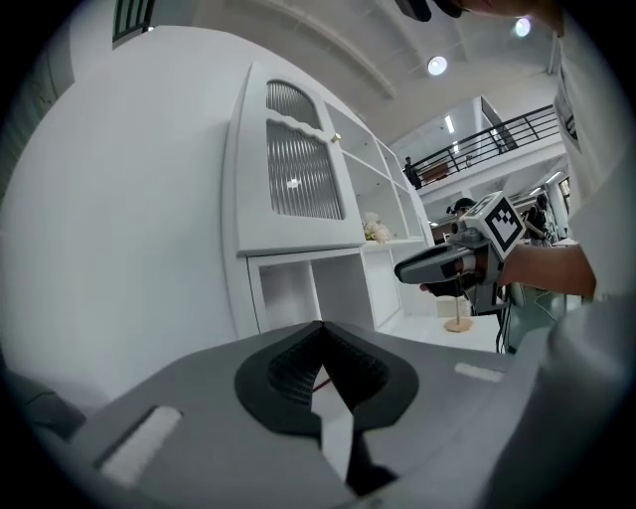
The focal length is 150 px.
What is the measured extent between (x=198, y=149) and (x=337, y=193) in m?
0.509

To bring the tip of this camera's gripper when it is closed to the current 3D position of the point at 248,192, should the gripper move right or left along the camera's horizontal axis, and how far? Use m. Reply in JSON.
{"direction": "left", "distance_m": 0.117}

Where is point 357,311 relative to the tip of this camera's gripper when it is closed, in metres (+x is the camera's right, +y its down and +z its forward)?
(0.097, 0.111, 0.283)

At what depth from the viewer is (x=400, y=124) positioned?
3.526 meters

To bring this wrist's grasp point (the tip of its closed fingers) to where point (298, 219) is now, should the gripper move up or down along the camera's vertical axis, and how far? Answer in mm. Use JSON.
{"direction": "up", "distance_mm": 113}

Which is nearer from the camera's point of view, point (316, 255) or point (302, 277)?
point (316, 255)

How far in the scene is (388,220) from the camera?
2.296 feet

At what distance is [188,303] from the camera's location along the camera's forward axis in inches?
11.88

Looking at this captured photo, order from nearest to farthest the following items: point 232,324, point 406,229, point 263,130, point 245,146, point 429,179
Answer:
point 245,146 → point 263,130 → point 232,324 → point 406,229 → point 429,179

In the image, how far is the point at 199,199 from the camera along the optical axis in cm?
36.4

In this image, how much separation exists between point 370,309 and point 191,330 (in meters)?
0.467

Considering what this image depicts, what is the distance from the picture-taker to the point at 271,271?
1.556ft

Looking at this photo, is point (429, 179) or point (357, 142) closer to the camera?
point (357, 142)

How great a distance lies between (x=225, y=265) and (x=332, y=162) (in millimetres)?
408

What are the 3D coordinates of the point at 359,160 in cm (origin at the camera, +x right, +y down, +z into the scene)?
(14.7, -34.0, 49.3)

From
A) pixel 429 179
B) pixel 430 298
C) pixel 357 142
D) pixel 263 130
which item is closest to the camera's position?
pixel 263 130

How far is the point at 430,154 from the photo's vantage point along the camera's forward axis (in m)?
3.710

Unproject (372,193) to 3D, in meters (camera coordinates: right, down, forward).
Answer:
(0.282, -0.317, 0.746)

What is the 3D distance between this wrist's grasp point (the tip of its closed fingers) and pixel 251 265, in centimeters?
15.3

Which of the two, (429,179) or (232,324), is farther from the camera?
(429,179)

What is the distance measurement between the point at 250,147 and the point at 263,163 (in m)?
0.041

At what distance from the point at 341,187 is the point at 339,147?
160 millimetres

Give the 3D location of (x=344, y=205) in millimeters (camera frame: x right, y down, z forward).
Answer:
(61, -115, 351)

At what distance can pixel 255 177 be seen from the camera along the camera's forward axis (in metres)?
0.222

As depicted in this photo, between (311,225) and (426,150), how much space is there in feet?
19.586

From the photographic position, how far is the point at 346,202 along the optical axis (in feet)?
1.174

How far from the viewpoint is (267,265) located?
231mm
